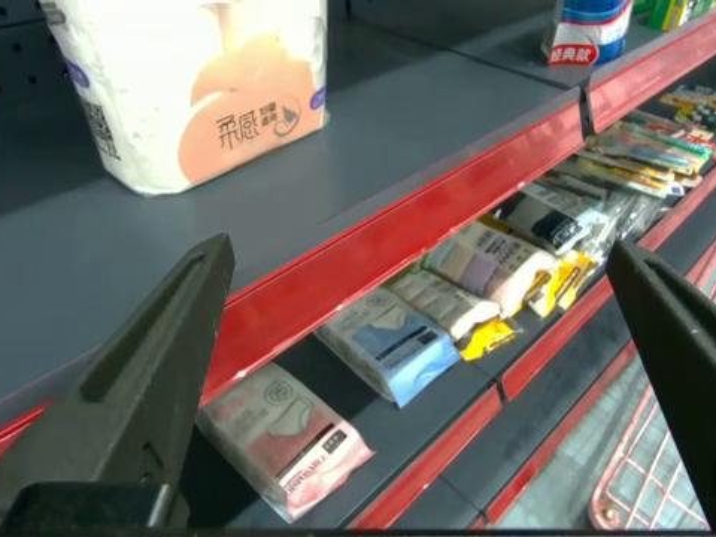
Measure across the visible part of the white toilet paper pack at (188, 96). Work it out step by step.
Actual span ≈ 15.1 cm
Edges: (79, 96), (324, 96)
Span in pixels = 324 - 79 = 245 px
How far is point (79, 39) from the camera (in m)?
0.244
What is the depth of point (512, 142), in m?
0.370
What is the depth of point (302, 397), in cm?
64.7
